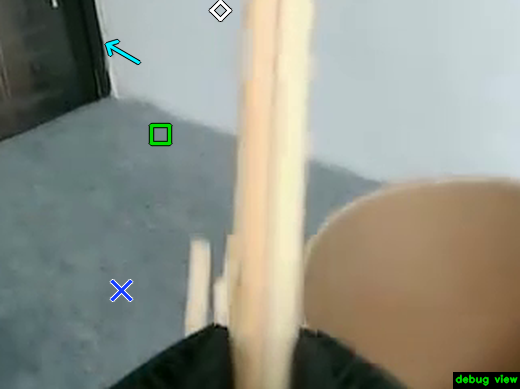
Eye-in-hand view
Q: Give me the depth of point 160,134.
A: Looks like 64.4 cm.
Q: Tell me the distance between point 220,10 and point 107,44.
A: Somewhere around 17.9 cm.
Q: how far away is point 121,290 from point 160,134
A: Just about 22.9 cm.
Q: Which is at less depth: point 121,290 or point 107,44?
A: Point 121,290, by the look of it.
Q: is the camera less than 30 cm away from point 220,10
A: no
